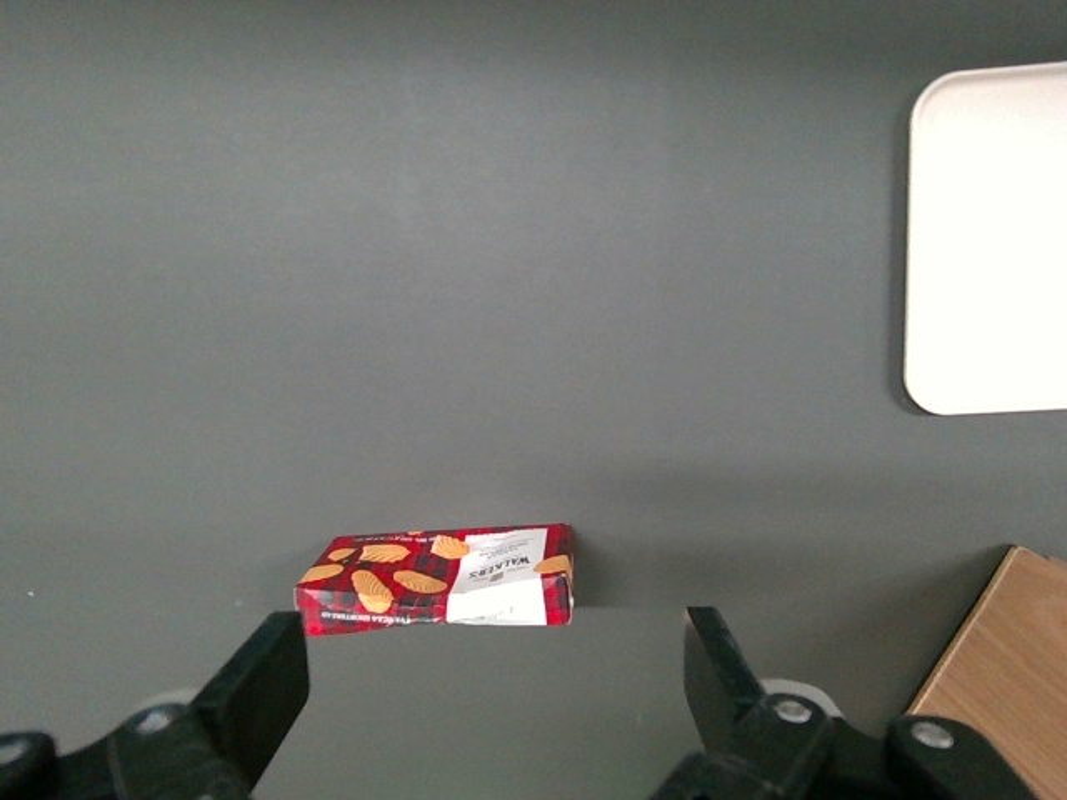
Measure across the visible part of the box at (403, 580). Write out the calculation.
Physical span ≈ 21.2 cm
Endpoints: (295, 586), (573, 573)
Span in the image = sqrt((573 - 295)^2 + (586 - 573)^2) = 278 px
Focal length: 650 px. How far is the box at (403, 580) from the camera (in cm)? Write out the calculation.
Distance from the camera = focal length * physical span / span in the image = 650 * 21.2 / 278 = 49.6 cm
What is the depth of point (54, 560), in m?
0.60
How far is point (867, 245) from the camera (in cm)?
52.4
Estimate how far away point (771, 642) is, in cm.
58.1
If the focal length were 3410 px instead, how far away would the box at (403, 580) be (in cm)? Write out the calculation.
Distance from the camera = focal length * physical span / span in the image = 3410 * 21.2 / 278 = 260.0 cm
